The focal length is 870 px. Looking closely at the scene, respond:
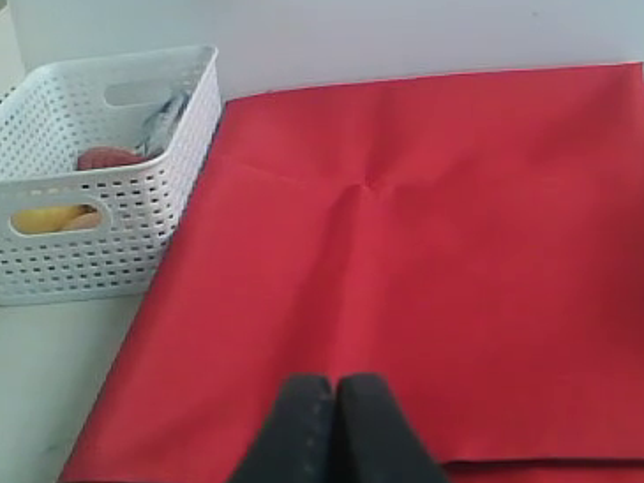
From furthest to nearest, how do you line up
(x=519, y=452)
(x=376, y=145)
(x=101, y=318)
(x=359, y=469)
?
(x=376, y=145), (x=101, y=318), (x=519, y=452), (x=359, y=469)

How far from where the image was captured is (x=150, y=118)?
664mm

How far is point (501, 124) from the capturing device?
0.624m

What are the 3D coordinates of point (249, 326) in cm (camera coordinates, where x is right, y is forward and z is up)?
(-3.9, 46.8, -4.6)

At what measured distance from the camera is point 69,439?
43.3 cm

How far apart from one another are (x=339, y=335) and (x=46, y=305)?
200 mm

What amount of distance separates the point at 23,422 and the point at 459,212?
0.282m

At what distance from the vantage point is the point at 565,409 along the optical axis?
39.0cm

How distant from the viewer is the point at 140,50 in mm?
688

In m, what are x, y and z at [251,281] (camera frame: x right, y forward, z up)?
(-0.040, 0.499, -0.023)

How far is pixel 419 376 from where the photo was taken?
42.6 centimetres

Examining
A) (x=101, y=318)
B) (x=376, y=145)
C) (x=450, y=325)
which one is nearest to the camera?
(x=450, y=325)

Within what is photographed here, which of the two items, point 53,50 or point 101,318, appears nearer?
point 101,318

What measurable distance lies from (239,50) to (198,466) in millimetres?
383

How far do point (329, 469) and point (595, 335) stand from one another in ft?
1.179

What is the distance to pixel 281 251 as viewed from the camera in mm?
527

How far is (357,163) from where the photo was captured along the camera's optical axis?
2.017ft

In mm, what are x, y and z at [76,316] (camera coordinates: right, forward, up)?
(-147, 528, -45)

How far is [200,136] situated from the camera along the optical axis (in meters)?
0.601

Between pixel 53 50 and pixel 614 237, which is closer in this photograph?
pixel 614 237

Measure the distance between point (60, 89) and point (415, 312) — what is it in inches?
14.47

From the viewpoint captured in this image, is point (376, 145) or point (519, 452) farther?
point (376, 145)

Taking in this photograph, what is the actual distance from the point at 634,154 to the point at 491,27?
0.510ft
